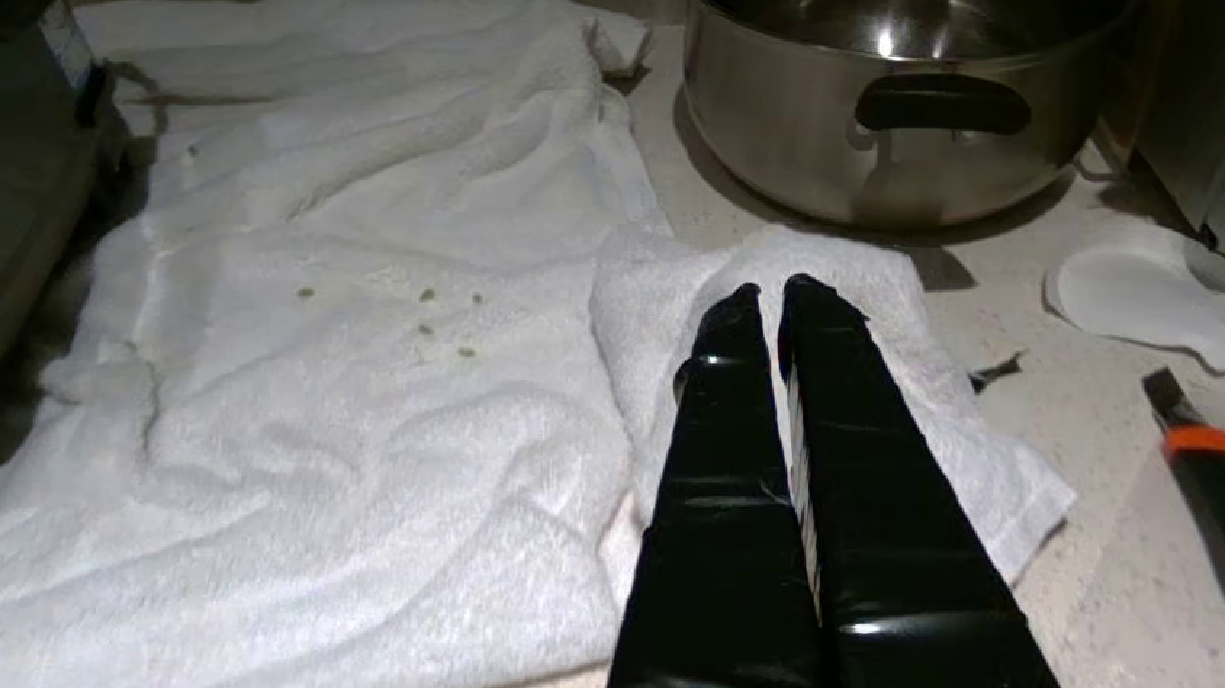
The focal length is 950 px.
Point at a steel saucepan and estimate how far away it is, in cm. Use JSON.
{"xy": [912, 12], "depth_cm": 61.6}
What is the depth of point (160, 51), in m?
0.628
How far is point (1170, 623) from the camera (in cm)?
35.4
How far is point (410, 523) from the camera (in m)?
0.372
